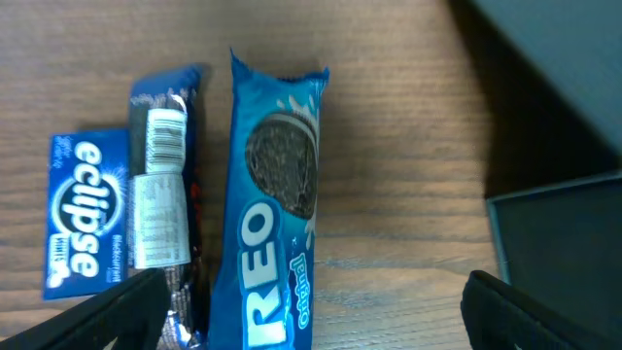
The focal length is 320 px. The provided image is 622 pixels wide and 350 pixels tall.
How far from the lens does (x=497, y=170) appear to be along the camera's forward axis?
7.22 inches

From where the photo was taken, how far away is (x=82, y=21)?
18.3cm

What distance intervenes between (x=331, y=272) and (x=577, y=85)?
0.136m

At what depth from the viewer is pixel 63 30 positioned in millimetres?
182

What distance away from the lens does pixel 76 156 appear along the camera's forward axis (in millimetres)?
147

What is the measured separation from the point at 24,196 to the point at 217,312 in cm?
12.5

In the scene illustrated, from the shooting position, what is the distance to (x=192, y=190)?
15.6 centimetres

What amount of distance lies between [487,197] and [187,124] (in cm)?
16.8

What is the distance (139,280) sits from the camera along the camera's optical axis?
3.25 inches

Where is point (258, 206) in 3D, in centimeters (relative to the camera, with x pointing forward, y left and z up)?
(12.9, 2.3, -1.3)

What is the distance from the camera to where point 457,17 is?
200mm

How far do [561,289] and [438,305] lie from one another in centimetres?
5.6

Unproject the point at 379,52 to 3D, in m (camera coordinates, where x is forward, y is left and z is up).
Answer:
(0.192, -0.040, 0.076)

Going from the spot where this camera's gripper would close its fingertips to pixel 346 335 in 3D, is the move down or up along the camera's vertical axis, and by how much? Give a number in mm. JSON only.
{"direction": "down", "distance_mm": 49}

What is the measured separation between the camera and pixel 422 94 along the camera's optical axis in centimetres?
18.9

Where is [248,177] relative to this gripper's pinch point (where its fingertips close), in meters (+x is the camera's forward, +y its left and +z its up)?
(0.036, 0.026, 0.033)

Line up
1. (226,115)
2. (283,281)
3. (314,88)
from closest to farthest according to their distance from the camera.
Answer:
1. (283,281)
2. (314,88)
3. (226,115)

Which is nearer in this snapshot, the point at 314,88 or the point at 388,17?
the point at 314,88

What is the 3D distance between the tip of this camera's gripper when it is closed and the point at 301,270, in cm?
3.7

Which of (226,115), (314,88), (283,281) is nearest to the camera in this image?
(283,281)

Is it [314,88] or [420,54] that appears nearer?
[314,88]

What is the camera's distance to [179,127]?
0.491 feet

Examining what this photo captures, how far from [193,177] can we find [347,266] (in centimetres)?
9.2

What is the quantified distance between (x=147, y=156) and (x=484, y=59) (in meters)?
0.201

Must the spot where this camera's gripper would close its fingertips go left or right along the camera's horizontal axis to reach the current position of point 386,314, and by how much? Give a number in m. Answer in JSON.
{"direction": "right", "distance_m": 0.039}

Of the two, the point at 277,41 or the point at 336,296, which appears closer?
the point at 336,296

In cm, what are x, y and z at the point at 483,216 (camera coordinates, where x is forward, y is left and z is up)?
(17.8, -9.6, -2.3)
